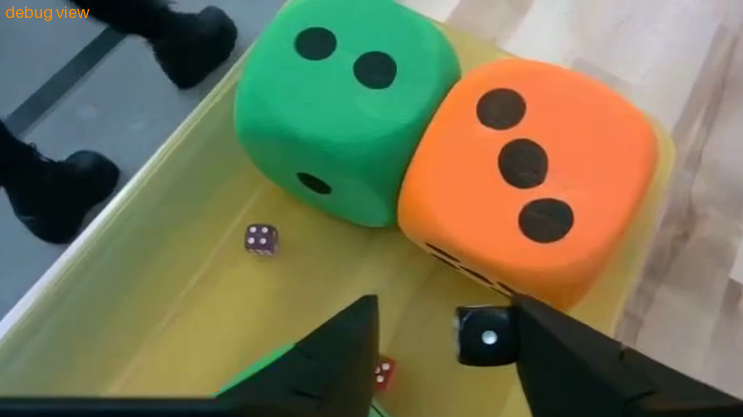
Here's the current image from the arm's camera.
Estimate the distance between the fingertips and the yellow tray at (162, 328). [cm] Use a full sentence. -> The gap from the gripper tips to the yellow tray at (162, 328) is around 17.2 cm.
